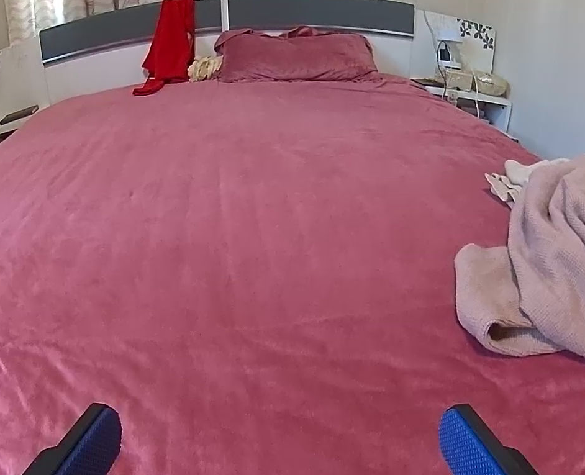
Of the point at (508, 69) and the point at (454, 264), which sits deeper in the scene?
the point at (508, 69)
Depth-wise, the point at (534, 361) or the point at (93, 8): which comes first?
the point at (534, 361)
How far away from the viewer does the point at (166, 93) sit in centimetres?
136.5 centimeters
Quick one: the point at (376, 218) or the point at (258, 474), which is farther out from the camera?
the point at (376, 218)
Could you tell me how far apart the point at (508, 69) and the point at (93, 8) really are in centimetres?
220.4 centimeters
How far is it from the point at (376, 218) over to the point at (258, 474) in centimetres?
39.0 centimeters
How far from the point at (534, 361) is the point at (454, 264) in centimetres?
16.3 centimeters
